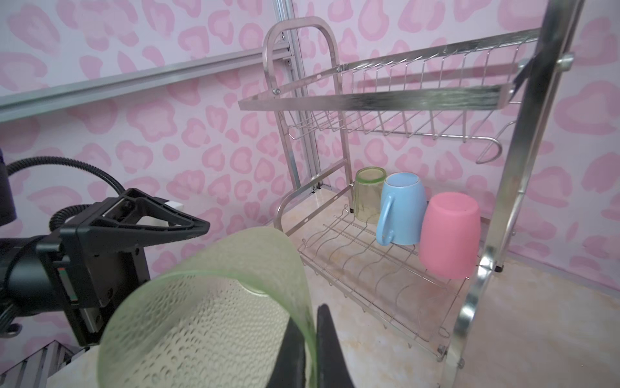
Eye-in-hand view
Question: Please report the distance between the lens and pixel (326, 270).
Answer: 451 mm

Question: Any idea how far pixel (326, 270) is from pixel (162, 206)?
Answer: 335 mm

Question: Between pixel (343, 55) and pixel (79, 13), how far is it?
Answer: 490 mm

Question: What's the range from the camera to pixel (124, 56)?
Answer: 407 mm

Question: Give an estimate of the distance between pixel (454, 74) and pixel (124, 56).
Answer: 601 mm

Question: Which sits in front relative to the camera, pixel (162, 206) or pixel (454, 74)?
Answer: pixel (162, 206)

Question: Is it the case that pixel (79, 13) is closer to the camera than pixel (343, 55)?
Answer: yes

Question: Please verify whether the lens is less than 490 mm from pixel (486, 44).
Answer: yes

